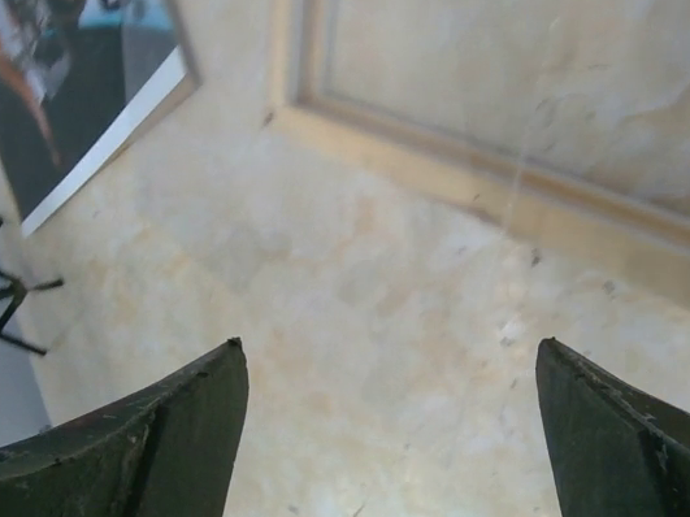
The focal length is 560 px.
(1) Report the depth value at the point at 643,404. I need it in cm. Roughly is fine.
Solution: 9 centimetres
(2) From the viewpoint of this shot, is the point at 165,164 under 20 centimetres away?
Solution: no
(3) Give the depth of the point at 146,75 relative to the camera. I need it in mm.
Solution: 368 millimetres
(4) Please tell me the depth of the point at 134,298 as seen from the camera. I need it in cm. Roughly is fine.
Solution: 48 centimetres
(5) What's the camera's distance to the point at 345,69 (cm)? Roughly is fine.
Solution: 25 centimetres
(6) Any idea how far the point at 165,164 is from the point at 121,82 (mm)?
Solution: 62 millimetres
